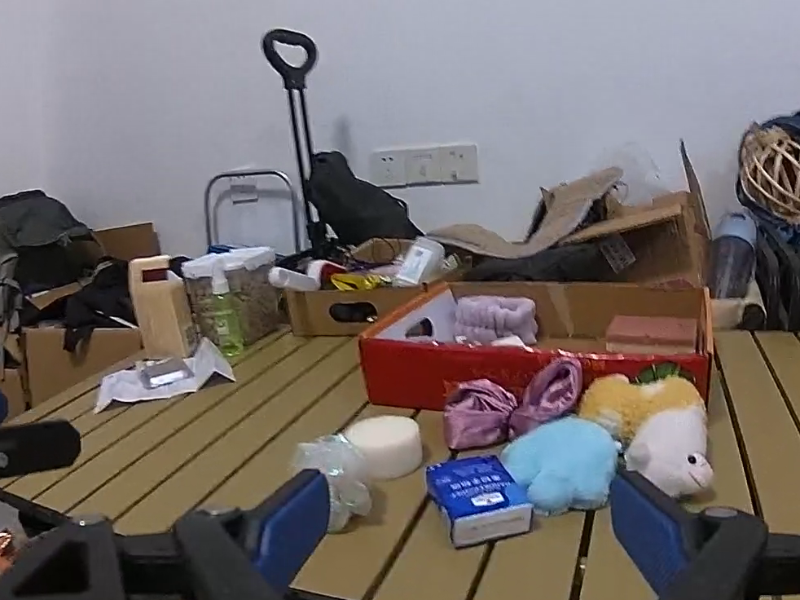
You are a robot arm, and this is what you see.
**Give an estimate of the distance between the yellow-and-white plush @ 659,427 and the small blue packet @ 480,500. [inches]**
Approx. 5.4 inches

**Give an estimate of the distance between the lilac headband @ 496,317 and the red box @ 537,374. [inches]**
Approx. 7.5 inches

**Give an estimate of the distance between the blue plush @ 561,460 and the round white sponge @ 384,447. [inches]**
Approx. 5.2 inches

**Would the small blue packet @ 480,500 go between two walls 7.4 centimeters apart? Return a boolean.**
True

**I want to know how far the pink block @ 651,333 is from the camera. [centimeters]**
Approx. 62.6 centimeters

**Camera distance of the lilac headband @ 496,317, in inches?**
Approx. 27.2 inches

